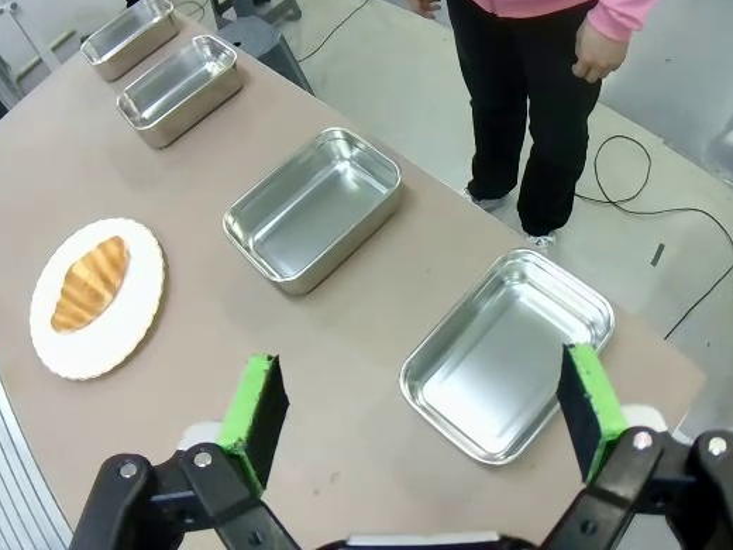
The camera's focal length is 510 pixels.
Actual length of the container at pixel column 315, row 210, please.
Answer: Roughly 191 mm.
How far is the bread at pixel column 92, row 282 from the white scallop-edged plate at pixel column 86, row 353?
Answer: Around 86 mm.
